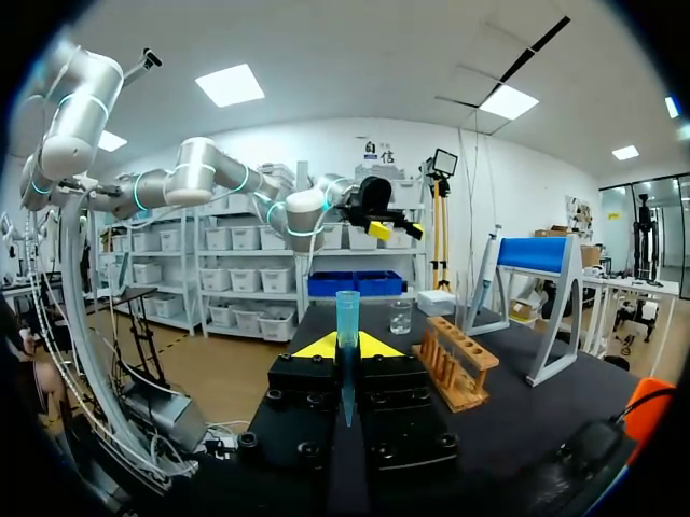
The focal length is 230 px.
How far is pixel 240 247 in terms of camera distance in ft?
6.89

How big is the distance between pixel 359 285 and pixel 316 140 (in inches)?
72.04

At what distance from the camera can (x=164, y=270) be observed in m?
2.46

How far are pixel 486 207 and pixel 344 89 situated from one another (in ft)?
7.58

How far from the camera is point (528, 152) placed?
8.660ft

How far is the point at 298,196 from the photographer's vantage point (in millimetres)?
572

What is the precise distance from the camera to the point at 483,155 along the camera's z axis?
2621 millimetres

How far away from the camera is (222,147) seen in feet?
8.24

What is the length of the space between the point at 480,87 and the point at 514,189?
66.76 inches

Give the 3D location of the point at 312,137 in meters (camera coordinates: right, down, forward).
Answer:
(-0.466, -1.420, 2.545)

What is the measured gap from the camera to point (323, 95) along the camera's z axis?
2064 millimetres

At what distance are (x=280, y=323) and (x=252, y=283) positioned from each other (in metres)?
0.49

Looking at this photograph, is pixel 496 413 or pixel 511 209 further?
pixel 511 209

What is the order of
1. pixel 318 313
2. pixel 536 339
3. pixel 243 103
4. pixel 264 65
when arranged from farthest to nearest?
pixel 243 103
pixel 264 65
pixel 318 313
pixel 536 339

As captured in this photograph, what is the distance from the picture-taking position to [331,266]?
2.61 m

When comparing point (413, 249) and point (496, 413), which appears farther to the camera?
point (413, 249)

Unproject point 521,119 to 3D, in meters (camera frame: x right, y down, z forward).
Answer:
(2.249, -1.743, 1.951)

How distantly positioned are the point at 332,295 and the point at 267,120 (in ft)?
7.65

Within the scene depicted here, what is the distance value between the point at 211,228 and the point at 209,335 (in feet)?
3.94

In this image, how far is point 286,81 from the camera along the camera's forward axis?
1.75 metres

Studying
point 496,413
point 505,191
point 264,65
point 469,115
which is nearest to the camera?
point 496,413

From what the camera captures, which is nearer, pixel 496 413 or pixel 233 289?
pixel 496 413

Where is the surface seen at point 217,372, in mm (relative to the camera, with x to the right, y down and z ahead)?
(-1077, 979, 1428)
